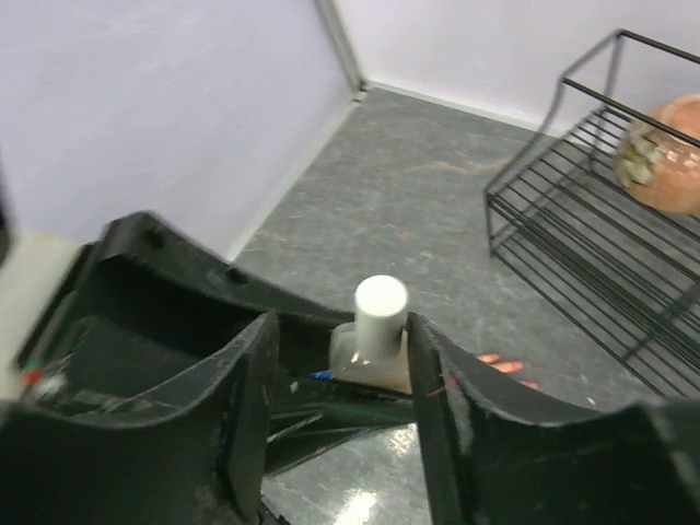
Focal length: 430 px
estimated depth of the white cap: 13.0 centimetres
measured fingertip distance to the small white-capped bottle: 1.3 centimetres
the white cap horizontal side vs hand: right
